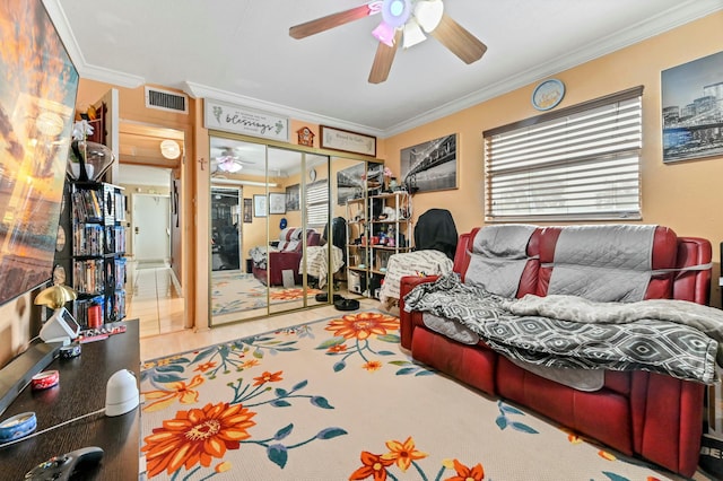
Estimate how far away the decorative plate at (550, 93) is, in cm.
267.8
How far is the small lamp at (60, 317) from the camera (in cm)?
138.0
